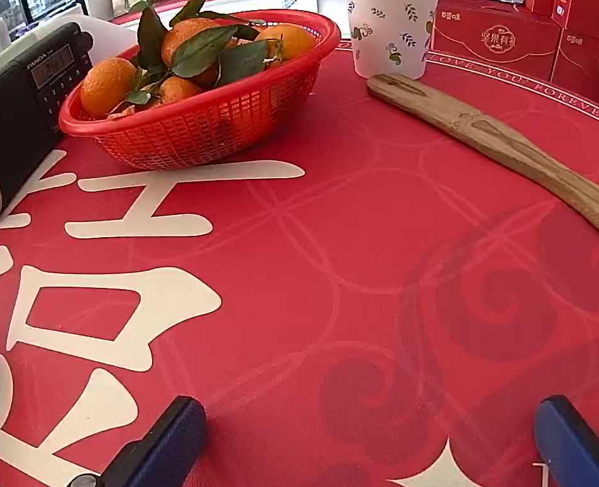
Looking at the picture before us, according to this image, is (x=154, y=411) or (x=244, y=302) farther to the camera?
(x=244, y=302)

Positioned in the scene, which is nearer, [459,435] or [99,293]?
[459,435]

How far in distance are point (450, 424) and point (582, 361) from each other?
2.12 inches

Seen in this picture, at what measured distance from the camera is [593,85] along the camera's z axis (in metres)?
0.90

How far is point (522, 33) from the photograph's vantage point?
0.91 m

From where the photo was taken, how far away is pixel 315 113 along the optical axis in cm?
22.6

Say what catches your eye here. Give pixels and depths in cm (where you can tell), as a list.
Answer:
- patterned paper cup (392, 23): 21.3 cm
- black radio (18, 105)
- round red table mat (379, 302): 13.2 cm

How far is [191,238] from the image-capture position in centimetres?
16.8

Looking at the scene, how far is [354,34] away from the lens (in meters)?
0.24

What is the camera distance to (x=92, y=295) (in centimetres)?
15.5

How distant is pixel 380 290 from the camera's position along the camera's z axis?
0.14 m

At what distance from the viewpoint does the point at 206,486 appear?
0.319 feet

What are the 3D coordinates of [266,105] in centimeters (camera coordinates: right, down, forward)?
(-1.7, -6.5, 17.7)

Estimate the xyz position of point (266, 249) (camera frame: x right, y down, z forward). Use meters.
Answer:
(-0.013, 0.002, 0.156)

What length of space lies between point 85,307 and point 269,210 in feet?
0.30

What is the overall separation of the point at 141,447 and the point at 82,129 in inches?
5.65

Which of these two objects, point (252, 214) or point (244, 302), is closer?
point (244, 302)

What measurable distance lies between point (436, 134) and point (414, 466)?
16.9 cm
